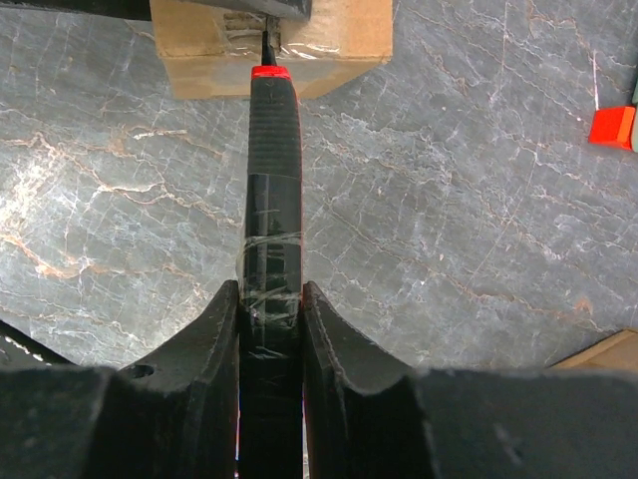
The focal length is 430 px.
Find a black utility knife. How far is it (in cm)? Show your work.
Location: (272, 180)
Endpoints: (242, 255), (301, 254)
Apparent span = √((301 − 242)² + (255 − 254)²) = 59 px
Real span ≈ 1.7 cm
Distance = focal length × real span ÷ apparent span = 430 × 1.7 ÷ 59 = 12.4 cm
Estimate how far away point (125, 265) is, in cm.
28.7
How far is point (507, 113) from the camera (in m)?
0.318
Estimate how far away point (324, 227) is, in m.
0.307
